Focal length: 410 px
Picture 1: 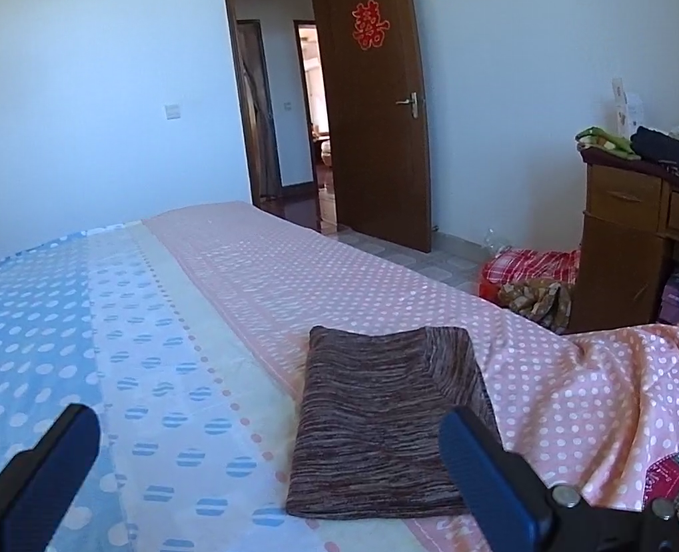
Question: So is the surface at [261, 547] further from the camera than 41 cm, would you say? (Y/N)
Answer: N

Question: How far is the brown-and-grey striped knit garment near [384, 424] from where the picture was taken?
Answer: Depth: 39 cm.

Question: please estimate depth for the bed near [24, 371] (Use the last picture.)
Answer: 51 cm.

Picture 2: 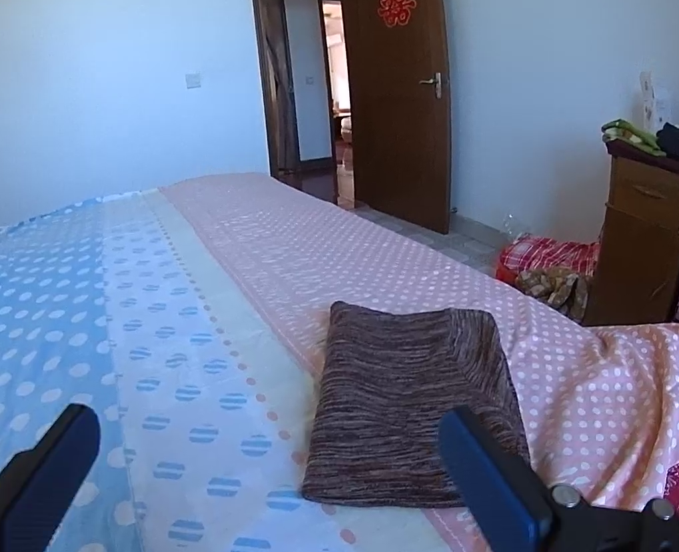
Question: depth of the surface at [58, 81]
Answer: It's about 169 cm away.

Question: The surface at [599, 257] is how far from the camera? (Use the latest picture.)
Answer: 124 cm from the camera.

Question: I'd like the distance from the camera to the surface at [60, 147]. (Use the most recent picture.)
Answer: That's 182 cm.

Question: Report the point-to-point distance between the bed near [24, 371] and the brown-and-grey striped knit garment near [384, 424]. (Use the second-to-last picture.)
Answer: My estimate is 57 cm.

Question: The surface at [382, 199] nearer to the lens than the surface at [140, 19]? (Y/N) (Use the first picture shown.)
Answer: N

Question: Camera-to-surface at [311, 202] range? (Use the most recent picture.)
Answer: Looks like 112 cm.

